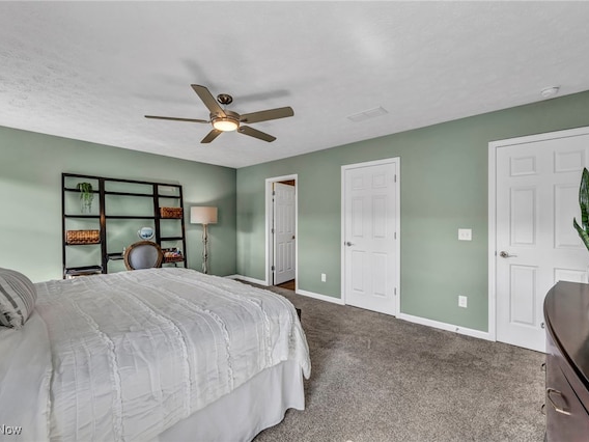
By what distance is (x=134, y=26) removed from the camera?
1.63 m

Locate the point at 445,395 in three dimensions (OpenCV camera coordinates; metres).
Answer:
(1.11, 1.28, 1.98)

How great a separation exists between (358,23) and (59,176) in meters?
4.20

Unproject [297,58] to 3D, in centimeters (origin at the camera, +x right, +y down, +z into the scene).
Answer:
(2, -117, 195)

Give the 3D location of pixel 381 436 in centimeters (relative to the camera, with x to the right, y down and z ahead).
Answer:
(52, 129, 162)

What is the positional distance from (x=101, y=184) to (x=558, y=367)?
4.96 m

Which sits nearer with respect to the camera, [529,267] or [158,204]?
[529,267]

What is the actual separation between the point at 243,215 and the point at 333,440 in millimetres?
4571

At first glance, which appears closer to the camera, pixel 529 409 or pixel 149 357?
pixel 149 357

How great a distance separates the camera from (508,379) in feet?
7.15

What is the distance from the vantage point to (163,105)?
8.81ft

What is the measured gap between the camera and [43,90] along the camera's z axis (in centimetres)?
244

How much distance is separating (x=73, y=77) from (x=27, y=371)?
228cm

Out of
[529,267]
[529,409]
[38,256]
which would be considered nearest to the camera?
[529,409]

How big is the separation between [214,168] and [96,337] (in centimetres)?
454

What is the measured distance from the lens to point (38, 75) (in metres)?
2.17

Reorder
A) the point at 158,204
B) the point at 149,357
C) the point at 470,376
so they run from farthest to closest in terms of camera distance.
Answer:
the point at 158,204 → the point at 470,376 → the point at 149,357

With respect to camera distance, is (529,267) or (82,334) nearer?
(82,334)

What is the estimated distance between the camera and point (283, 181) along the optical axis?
5.42 m

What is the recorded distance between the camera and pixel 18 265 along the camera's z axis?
11.2 ft

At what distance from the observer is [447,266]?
318 centimetres

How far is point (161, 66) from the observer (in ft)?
6.72

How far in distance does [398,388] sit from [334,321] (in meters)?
1.42
